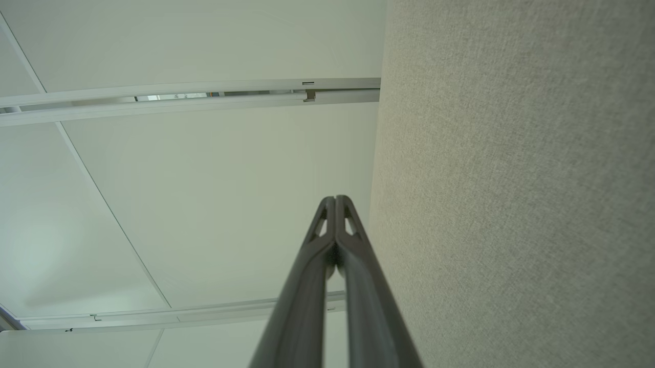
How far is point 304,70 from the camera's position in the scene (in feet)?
2.408

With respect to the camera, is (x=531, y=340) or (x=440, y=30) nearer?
(x=531, y=340)

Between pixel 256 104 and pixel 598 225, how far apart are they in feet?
2.577

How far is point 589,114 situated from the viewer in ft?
0.370

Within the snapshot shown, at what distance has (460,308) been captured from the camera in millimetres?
224

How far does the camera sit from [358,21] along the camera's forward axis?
26.50 inches

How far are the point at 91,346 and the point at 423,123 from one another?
1.599 metres

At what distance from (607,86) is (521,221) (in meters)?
0.084

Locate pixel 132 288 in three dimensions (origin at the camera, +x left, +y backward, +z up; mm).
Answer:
(867, -1094, -467)

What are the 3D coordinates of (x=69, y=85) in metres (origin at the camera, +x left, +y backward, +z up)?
(0.741, -0.687, 0.283)

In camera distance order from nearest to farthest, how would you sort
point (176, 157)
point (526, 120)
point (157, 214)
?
point (526, 120) → point (176, 157) → point (157, 214)

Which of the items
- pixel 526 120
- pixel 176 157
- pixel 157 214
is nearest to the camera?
pixel 526 120

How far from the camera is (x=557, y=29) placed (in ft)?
0.398

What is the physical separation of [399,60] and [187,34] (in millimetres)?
619

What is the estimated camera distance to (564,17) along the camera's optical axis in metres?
0.117

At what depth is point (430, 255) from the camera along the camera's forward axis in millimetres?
267

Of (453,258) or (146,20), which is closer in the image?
(453,258)

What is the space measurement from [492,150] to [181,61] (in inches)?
31.35

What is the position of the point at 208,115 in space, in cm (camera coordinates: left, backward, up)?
(36.7, -77.1, 21.0)

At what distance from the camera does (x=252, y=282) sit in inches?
46.17

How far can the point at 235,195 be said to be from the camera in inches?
36.46

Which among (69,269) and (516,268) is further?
(69,269)

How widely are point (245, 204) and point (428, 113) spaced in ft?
2.707
